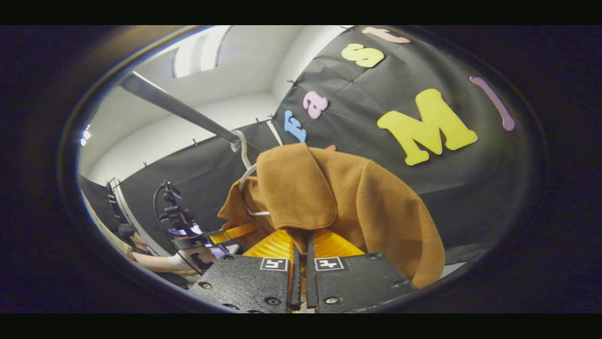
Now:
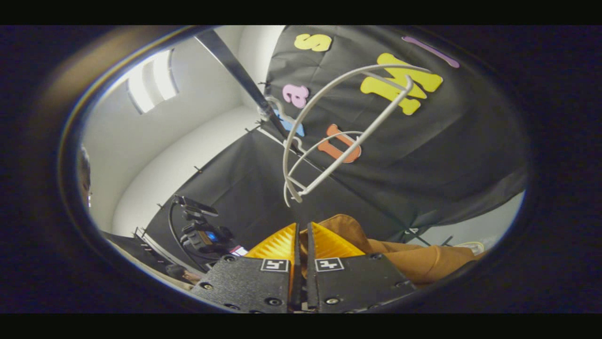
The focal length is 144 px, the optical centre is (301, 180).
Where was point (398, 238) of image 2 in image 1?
hidden
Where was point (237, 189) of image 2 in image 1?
[219, 171]
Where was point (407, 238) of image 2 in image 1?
hidden
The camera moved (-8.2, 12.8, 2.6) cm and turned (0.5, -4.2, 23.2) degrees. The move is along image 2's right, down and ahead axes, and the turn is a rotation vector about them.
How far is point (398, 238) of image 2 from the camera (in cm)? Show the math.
Match in image 1: hidden, so can't triangulate
Estimated depth ≈ 101.6 cm
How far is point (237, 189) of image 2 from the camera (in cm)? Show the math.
Match in image 1: (219, 171)
Lens distortion: too large to triangulate
Estimated depth ≈ 122.7 cm
